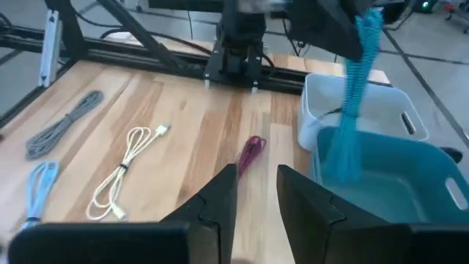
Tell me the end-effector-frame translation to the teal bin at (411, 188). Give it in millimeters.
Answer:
right 273mm, down 162mm, forward 232mm
